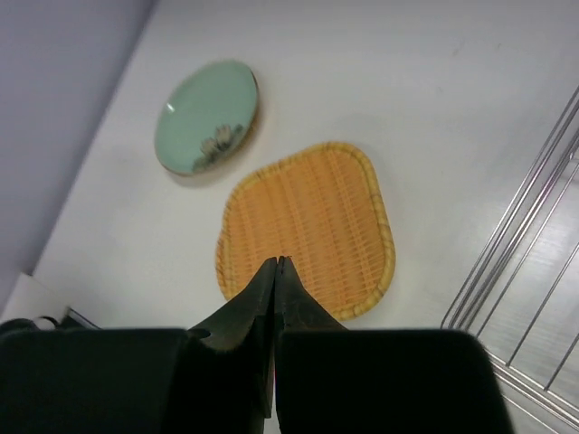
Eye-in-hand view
Question: Which has more distance from the camera: the point at [301, 147] or the point at [106, 257]?
(A) the point at [301, 147]
(B) the point at [106, 257]
Answer: B

Question: Which has more distance from the camera: the point at [27, 360] or the point at [408, 191]?
(A) the point at [27, 360]
(B) the point at [408, 191]
Answer: B

Question: Which has more distance from the camera: the point at [408, 26] or the point at [78, 246]?
(A) the point at [408, 26]
(B) the point at [78, 246]
Answer: B

Question: Estimate the distance from the camera to the point at [41, 259].
(A) 43.2 cm
(B) 64.8 cm
Answer: B

Question: Using depth, how far is the point at [106, 257] from the point at [27, 360]?
(A) 38.2 cm
(B) 96.4 cm
(C) 153.0 cm
(D) 60.7 cm
Answer: D

Question: How much is the distance from the point at [301, 147] to the point at [408, 26]?
(A) 12.5 cm
(B) 20.5 cm
Answer: B

